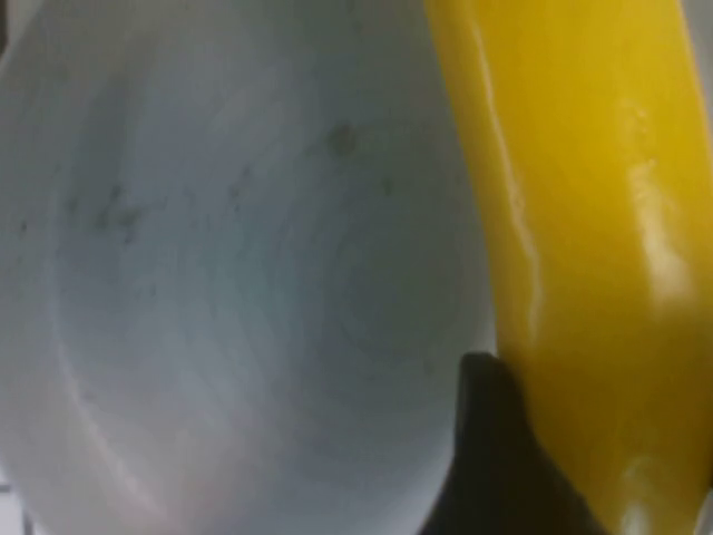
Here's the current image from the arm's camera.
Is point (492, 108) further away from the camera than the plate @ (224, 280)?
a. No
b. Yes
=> a.
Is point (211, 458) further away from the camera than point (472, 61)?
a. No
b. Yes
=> b.
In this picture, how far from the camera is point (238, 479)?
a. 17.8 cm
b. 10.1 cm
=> a.
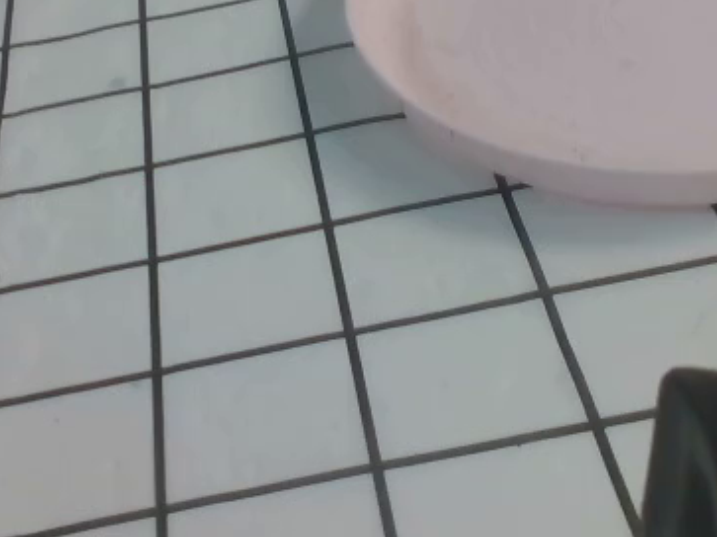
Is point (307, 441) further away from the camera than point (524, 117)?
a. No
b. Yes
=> a.
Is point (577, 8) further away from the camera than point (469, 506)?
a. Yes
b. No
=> a.
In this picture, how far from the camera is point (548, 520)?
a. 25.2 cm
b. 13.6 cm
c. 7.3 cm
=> a.
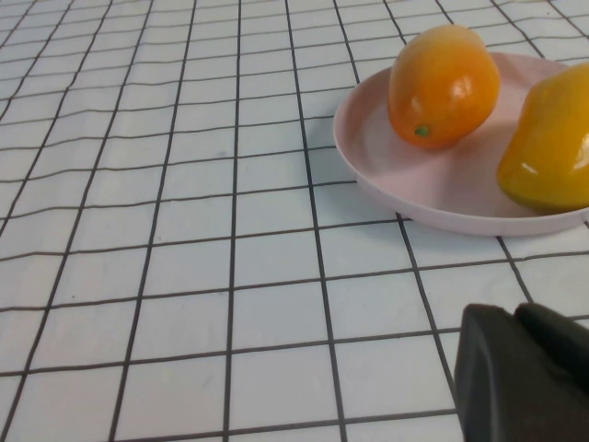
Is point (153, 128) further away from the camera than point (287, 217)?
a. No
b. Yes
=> b.
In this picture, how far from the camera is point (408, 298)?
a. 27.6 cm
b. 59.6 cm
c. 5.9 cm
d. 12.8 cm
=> a.
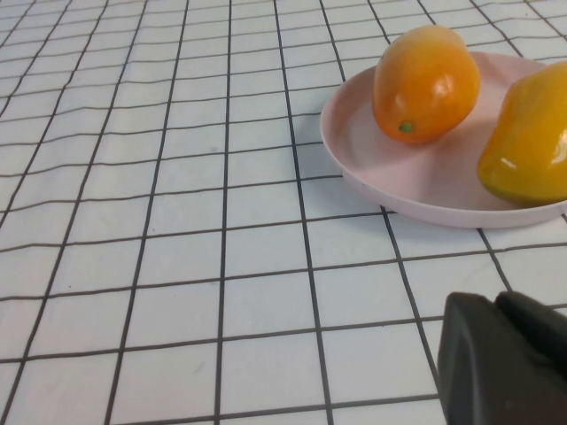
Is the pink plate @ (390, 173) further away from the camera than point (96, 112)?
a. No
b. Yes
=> a.
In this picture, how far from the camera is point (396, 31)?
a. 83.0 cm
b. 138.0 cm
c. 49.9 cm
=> c.
